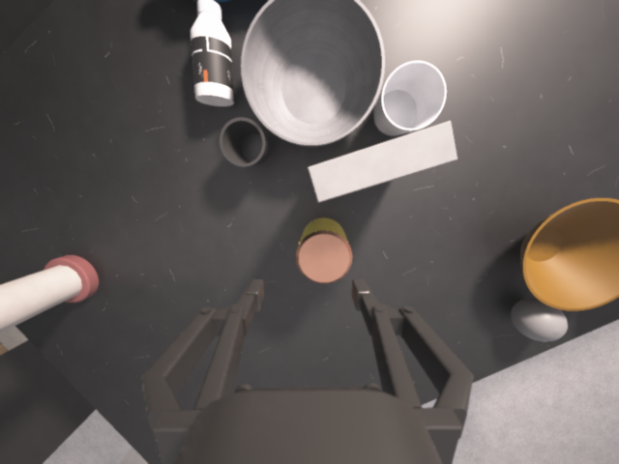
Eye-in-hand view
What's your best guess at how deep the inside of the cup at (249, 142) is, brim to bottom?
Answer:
6.0 cm.
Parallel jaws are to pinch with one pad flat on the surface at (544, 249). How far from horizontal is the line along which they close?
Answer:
90 deg.
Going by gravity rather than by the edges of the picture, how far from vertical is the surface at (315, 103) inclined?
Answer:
90 deg.
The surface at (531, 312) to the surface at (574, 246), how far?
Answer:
13.0 cm.
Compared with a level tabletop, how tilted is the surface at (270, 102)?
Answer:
47 deg.
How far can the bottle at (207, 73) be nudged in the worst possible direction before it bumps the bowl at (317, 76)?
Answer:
3.4 cm.
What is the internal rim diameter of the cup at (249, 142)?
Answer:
5.6 cm.
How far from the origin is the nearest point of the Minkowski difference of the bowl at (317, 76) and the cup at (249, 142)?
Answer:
0.6 cm.
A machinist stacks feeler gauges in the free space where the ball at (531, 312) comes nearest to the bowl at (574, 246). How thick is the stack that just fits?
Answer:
1.6 cm.
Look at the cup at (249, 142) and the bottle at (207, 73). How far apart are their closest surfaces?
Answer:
3.9 cm.
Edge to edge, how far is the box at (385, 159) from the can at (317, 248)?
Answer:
4.1 cm.
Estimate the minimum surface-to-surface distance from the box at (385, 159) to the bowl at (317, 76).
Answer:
2.8 cm.
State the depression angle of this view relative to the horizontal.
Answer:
77 deg.
